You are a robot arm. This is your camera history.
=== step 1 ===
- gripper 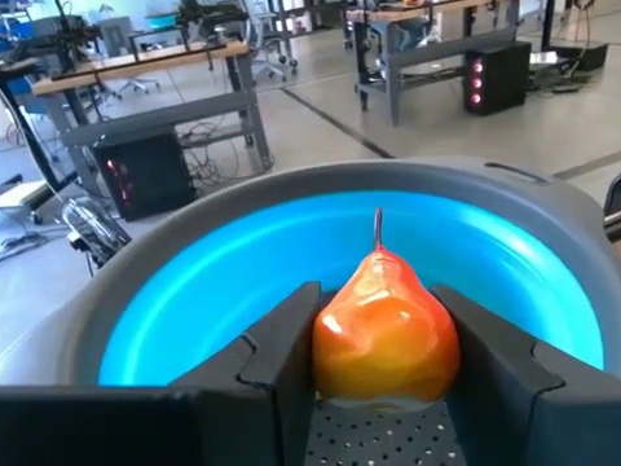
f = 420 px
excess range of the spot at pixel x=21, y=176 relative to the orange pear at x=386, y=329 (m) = 3.3
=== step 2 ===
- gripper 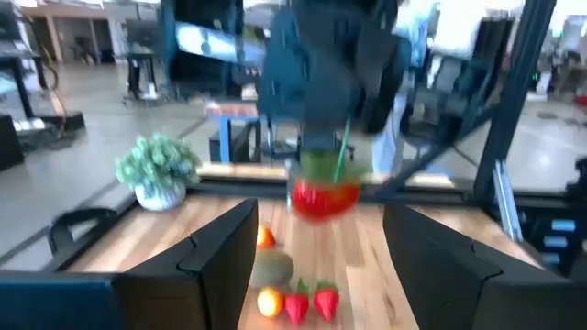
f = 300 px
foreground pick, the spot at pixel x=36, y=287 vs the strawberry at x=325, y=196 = spot at pixel x=36, y=287
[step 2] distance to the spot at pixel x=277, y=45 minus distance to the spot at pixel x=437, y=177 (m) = -0.6
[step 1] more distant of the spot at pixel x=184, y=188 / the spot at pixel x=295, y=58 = spot at pixel x=295, y=58
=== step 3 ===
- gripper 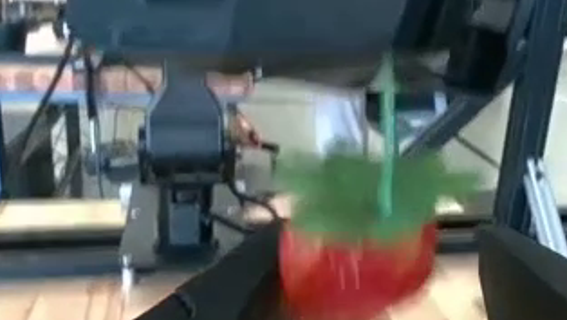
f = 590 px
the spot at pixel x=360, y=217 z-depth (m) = 0.1
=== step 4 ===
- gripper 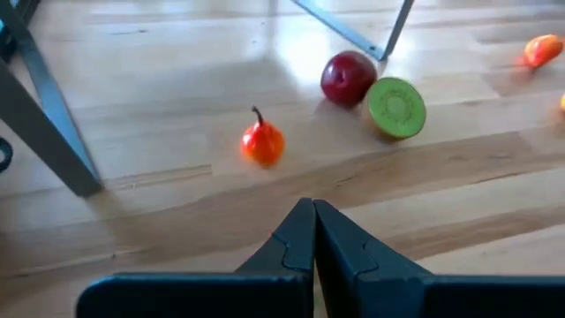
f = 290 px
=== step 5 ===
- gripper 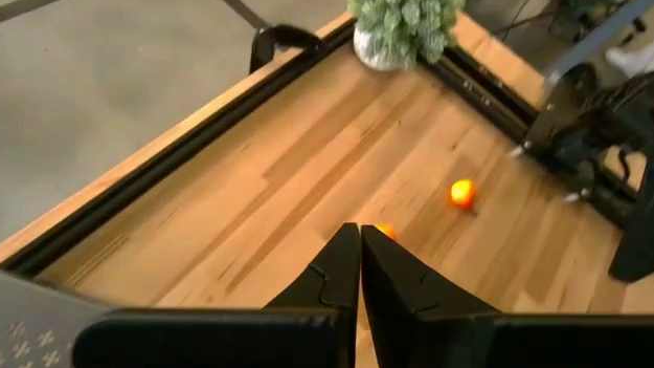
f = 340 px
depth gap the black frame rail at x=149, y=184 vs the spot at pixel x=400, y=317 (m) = 0.3
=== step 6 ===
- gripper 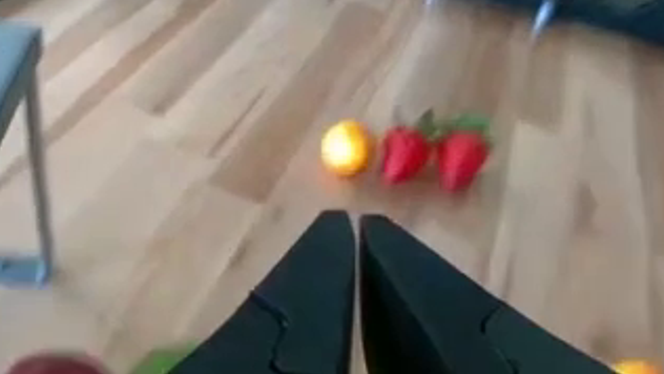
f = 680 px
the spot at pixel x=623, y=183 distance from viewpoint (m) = 0.5
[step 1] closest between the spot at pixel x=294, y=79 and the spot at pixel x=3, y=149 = spot at pixel x=3, y=149
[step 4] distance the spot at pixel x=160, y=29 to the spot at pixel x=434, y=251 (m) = 0.3
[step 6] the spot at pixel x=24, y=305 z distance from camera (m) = 0.3
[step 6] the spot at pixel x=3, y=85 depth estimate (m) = 0.2
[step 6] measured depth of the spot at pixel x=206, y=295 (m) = 0.3
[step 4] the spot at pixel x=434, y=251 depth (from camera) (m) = 0.2
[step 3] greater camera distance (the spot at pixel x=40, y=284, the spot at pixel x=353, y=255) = spot at pixel x=40, y=284
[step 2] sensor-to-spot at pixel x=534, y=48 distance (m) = 0.5
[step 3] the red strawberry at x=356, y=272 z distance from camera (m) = 0.1
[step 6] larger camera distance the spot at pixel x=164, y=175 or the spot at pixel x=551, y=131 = spot at pixel x=551, y=131
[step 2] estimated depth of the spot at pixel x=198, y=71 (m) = 0.2
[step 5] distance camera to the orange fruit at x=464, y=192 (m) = 0.4
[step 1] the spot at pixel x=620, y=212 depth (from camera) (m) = 0.5
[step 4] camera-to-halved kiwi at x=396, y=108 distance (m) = 0.2
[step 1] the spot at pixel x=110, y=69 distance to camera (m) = 2.7
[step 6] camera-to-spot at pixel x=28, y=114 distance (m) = 0.3
